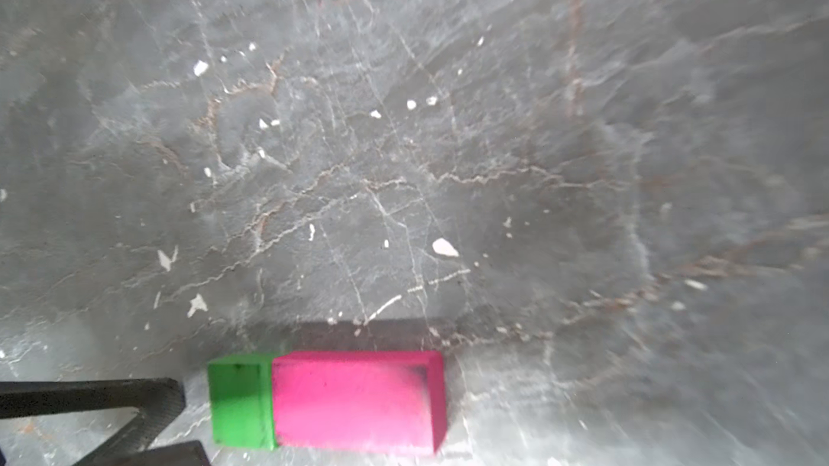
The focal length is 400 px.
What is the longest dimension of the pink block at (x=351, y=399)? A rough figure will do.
61 mm
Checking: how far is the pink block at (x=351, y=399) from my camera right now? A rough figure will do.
131 mm
